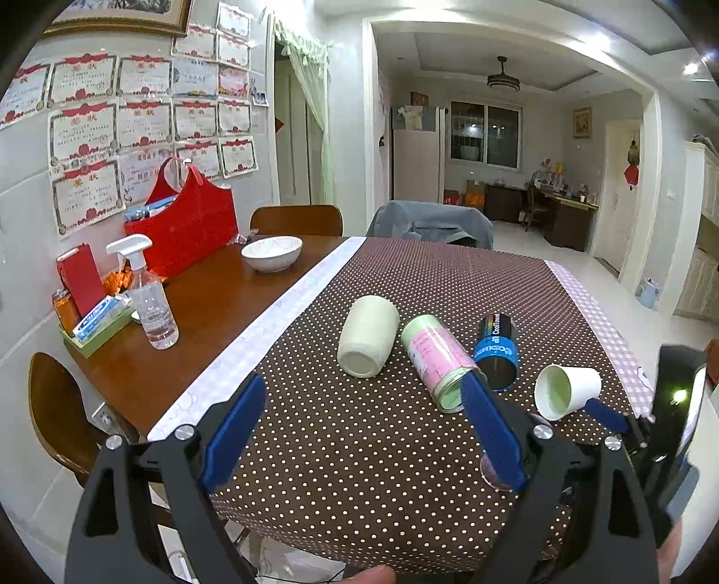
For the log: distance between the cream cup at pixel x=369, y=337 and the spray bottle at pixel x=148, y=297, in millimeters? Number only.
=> 393
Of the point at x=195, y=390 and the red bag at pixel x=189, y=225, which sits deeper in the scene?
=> red bag at pixel x=189, y=225
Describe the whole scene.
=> This is a home interior with a dining table in the foreground, where several cups and containers sit within reach of the gripper arms. Rows of certificates hang on the left wall above a wooden surface with assorted household items. Through a wide archway, another room has a refrigerator, a window and a desk.
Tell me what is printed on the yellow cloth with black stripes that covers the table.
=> The cloth is brown with white dots, not yellow with stripes.
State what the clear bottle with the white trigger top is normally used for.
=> Spraying liquid, such as cleaner or water.
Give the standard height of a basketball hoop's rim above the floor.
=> 10 feet, about 3.05 metres.
